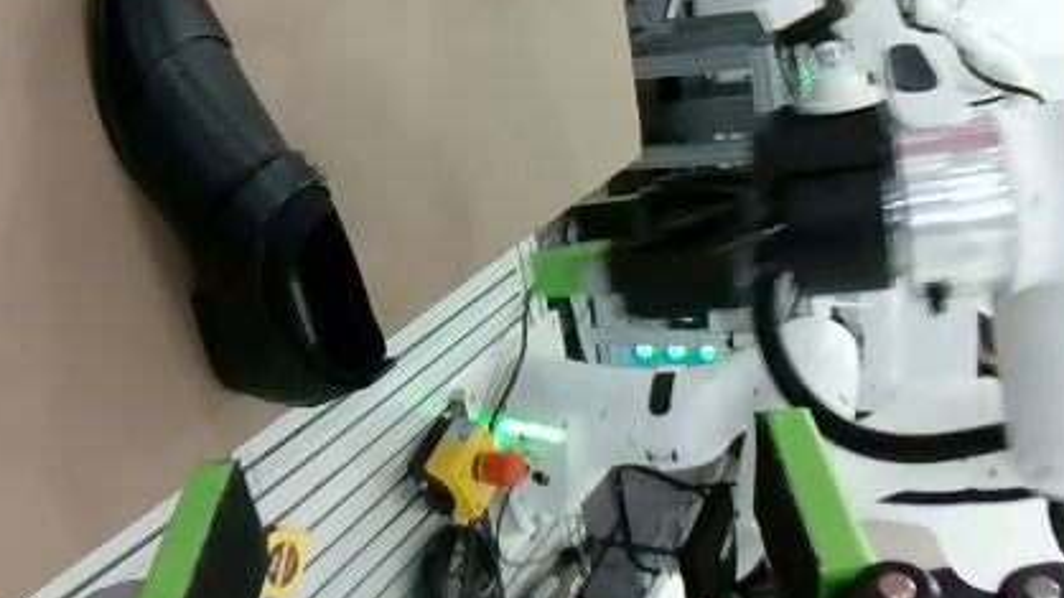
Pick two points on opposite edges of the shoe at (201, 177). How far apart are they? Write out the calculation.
True size: about 7.5 cm
Endpoints: (153, 200), (283, 141)
Size in pixels = sqrt((283 - 153)^2 + (200 - 141)^2) = 143 px
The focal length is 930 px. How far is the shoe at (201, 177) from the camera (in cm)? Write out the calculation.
Distance from the camera = focal length * true size / size in pixels = 930 * 7.5 / 143 = 48.8 cm
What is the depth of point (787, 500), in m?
0.124
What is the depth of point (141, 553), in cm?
62.1
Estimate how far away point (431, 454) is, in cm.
92.1
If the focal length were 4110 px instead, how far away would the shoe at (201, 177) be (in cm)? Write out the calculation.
Distance from the camera = focal length * true size / size in pixels = 4110 * 7.5 / 143 = 215.6 cm
